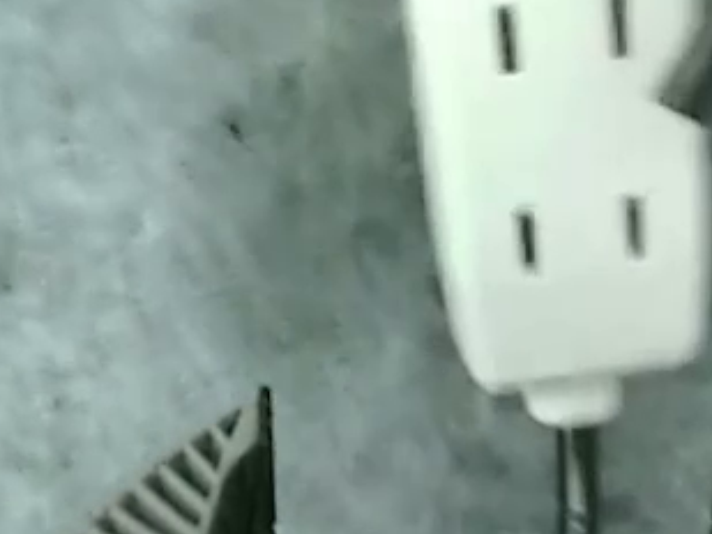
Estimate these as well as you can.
Find the distance between the point at (x=349, y=516) and the camera.
(A) 13.0 cm
(B) 23.3 cm

A

Under 18 cm from the camera, the point at (x=542, y=134)?
(A) Yes
(B) No

A

What's the distance to the point at (x=687, y=433) from the camera position?
(A) 6.6 cm
(B) 12.9 cm

B

